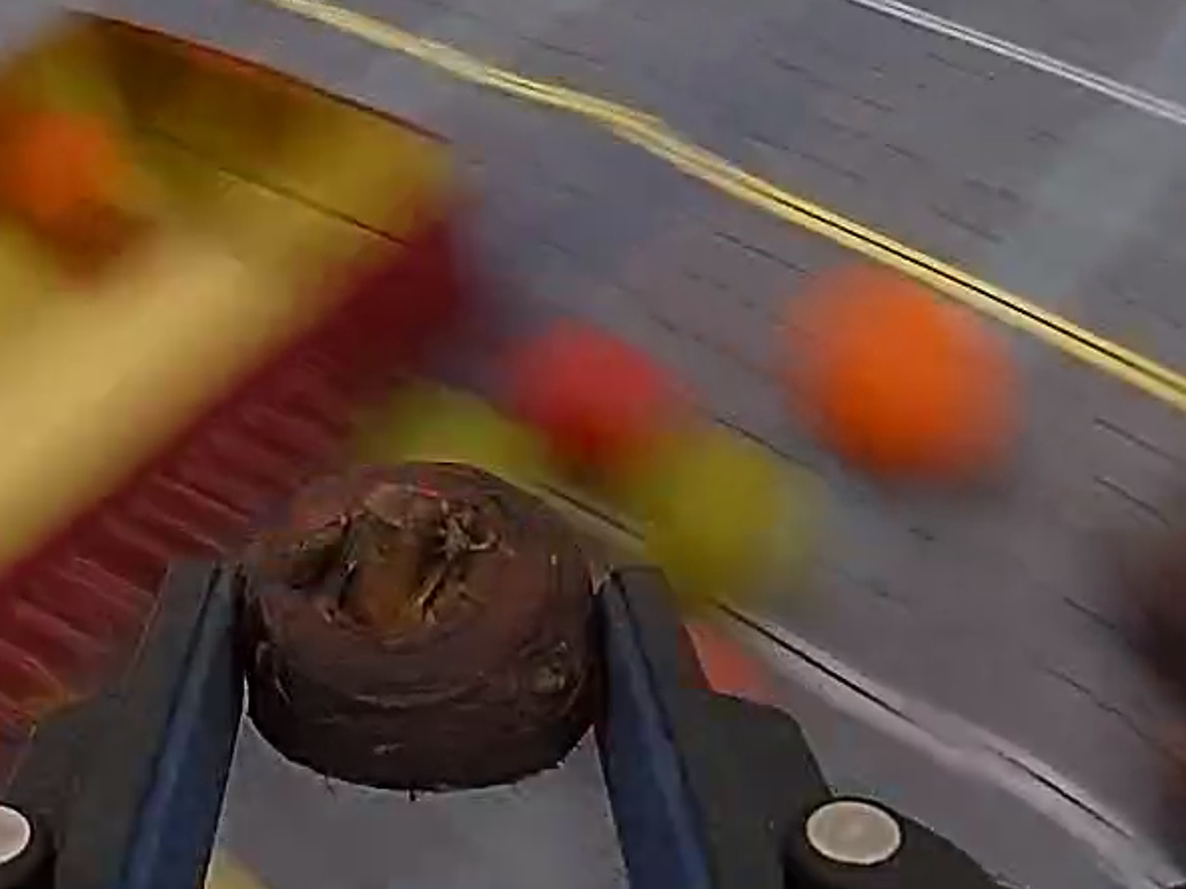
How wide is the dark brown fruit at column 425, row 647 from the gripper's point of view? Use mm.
around 29 mm
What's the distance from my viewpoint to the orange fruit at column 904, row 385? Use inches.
around 9.1 in
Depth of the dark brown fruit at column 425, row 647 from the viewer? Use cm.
around 10.1 cm
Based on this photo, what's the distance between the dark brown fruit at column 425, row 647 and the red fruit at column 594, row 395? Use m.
around 0.155 m
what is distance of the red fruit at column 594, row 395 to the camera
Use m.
around 0.251 m
